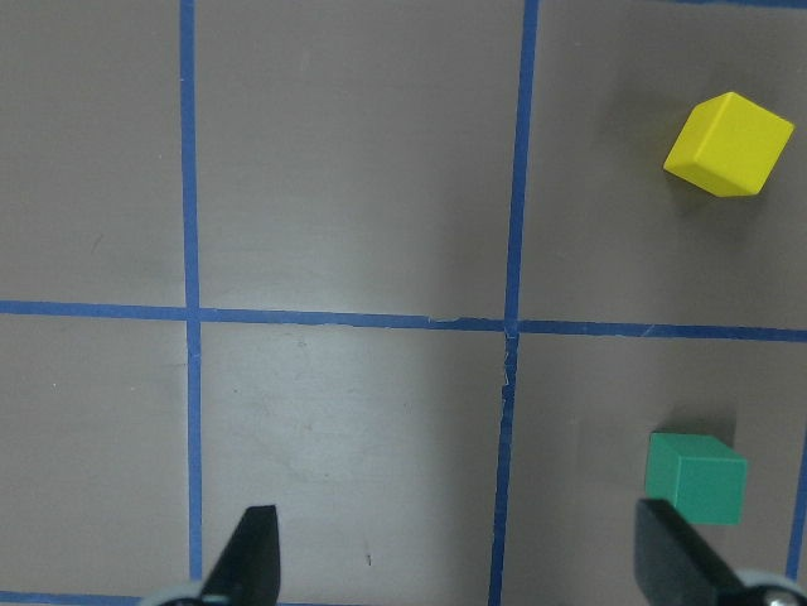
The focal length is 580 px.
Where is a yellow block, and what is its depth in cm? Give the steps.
Position in the image: (729, 144)
Edges: (705, 189), (752, 103)
Size in the image = √((752 − 705)² + (189 − 103)²) = 98 px
Physical size ≈ 6.2 cm
Distance from the camera = focal length × physical size ÷ size in the image = 580 × 6.2 ÷ 98 = 36.7 cm
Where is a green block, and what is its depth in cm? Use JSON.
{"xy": [696, 472], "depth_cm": 41.0}
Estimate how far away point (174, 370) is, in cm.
44.9
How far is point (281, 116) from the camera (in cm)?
42.2
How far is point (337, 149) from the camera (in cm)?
42.6
